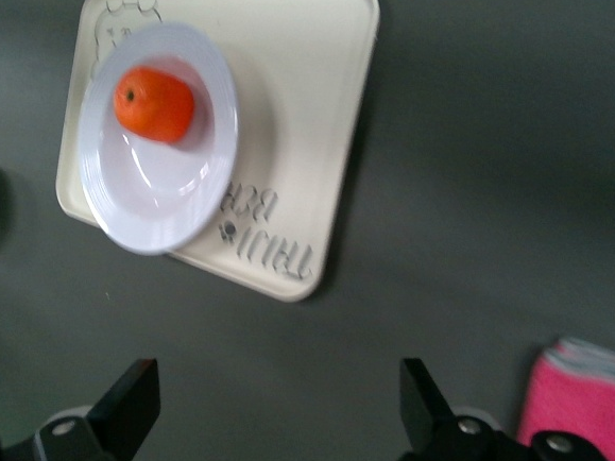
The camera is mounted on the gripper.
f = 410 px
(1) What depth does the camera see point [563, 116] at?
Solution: 26.5 centimeters
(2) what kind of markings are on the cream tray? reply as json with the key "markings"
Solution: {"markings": "dark outlined lettering and a line drawing"}
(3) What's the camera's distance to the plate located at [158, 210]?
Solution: 42.7 centimeters
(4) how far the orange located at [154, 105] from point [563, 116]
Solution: 32.3 centimeters
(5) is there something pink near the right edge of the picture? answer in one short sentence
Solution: yes, there's something pink at the lower right.
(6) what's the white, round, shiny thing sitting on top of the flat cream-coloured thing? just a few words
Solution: a shallow bowl or plate
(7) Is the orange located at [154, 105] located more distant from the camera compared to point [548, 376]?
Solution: yes
